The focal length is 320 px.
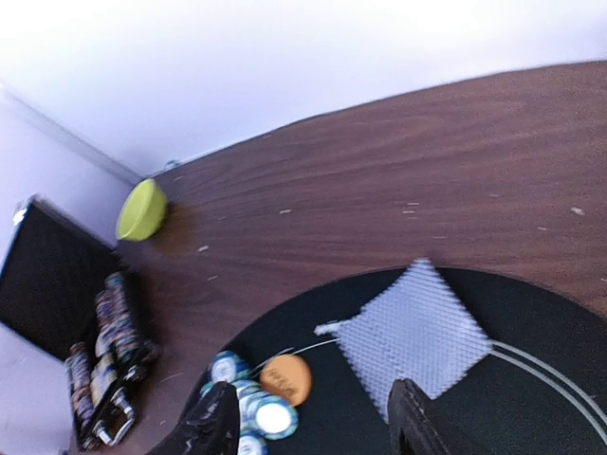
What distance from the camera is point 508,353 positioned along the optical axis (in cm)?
16.8

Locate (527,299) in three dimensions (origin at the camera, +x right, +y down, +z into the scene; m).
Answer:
(0.145, 0.049, 0.175)

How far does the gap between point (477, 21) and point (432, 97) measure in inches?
3.69

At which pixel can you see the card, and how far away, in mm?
[415, 332], 204 mm

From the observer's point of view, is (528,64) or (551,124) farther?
(528,64)

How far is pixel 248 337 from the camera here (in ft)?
0.988

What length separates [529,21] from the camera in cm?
20.4

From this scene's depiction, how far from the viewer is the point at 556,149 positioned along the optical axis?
0.200m

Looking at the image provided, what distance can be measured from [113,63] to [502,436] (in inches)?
23.57

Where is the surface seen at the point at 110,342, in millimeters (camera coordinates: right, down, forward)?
(-297, 177, 399)

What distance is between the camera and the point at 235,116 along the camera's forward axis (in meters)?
0.446

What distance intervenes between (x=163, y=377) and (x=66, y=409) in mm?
458

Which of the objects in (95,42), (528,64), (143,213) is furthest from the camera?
(143,213)

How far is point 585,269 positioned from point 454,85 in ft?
0.716

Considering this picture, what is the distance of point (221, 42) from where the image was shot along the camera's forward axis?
0.325 metres

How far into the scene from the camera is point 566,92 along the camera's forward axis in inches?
8.18

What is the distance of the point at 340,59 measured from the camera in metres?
0.315

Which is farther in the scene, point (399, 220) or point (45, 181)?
point (45, 181)
